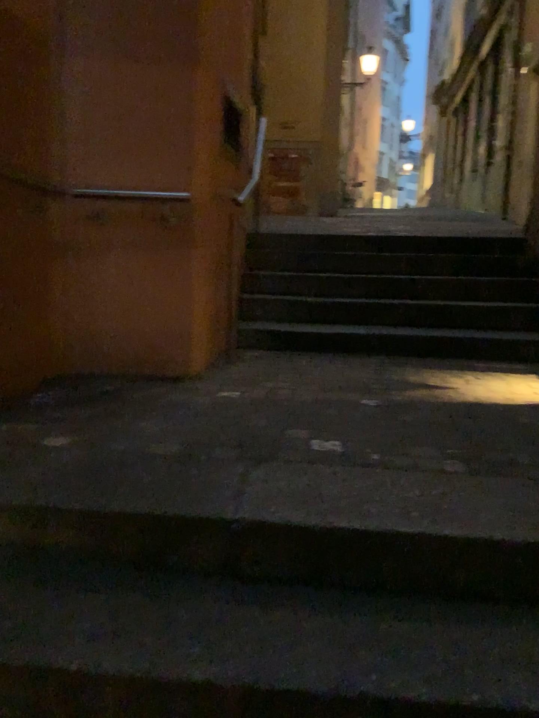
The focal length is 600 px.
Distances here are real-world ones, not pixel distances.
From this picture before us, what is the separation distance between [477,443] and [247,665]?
3.86 feet

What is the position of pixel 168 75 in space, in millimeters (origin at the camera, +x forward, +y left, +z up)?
(2623, 438, 1209)

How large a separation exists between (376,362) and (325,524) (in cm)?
199

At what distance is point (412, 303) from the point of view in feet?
12.9

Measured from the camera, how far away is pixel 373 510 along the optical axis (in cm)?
151

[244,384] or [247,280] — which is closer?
[244,384]

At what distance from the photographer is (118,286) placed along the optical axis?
2.74 m

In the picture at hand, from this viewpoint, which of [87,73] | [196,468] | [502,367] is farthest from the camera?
[502,367]

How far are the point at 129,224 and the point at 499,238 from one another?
333cm

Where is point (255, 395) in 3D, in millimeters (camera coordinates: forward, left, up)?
(2539, 55, -189)

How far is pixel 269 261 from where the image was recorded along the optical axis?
15.0 ft

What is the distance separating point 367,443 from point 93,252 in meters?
1.54

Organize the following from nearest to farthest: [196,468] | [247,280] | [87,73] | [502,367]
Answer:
1. [196,468]
2. [87,73]
3. [502,367]
4. [247,280]

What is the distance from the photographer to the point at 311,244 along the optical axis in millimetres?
4926

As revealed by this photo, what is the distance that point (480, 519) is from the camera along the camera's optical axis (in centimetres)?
147

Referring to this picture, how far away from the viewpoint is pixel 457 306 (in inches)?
157

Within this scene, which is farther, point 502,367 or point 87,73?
point 502,367

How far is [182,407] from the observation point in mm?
2344

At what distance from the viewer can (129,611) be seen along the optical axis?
131 centimetres

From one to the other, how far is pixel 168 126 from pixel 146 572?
6.41 ft

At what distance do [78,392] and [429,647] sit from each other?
1.75 metres

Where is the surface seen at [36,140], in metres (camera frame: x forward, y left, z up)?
(2.60, 1.01, 0.92)

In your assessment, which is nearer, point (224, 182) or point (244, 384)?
point (244, 384)
